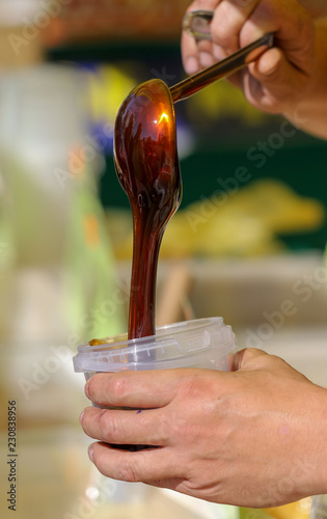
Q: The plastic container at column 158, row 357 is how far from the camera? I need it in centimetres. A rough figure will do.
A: 48 cm
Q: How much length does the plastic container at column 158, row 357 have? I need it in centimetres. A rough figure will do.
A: 11 cm
